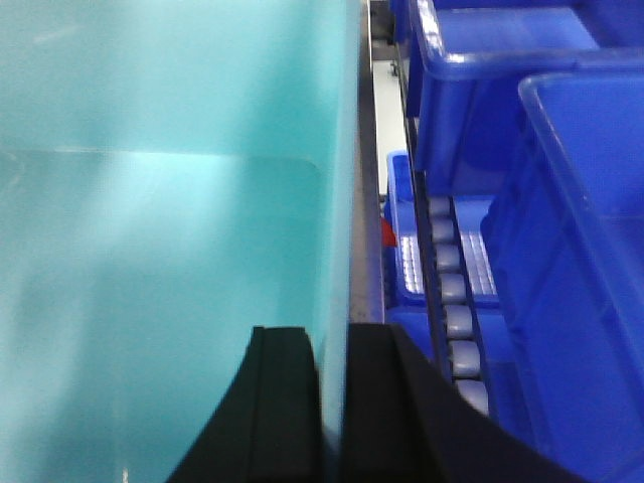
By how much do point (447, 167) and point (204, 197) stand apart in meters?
0.35

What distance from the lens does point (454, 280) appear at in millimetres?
480

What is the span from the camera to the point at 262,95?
21.6 centimetres

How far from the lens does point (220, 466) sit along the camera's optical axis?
7.2cm

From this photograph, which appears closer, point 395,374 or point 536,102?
point 395,374

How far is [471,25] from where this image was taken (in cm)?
80.8

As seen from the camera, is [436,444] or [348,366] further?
[348,366]

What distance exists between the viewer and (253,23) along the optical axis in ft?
0.67

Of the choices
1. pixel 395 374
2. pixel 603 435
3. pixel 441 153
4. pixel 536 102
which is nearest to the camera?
pixel 395 374

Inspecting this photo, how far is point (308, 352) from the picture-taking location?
10.5 cm

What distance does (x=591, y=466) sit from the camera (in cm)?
30.0

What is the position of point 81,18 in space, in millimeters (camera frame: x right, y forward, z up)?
(-99, 208, 86)

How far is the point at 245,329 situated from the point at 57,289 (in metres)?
0.08

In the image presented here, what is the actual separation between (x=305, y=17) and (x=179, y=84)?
0.06 meters

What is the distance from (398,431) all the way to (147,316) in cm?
15.3

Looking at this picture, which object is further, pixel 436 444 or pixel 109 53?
pixel 109 53

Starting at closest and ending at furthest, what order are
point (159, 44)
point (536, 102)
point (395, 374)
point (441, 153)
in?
1. point (395, 374)
2. point (159, 44)
3. point (536, 102)
4. point (441, 153)

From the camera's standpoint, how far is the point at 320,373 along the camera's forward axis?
9.7 cm

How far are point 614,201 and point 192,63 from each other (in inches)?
17.39

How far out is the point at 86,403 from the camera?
0.21 meters

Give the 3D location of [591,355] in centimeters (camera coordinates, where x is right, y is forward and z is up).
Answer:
(15.9, 29.7, -7.7)

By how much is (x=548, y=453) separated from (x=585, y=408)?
79 mm

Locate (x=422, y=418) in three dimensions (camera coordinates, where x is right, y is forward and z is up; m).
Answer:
(0.016, 0.080, -0.031)
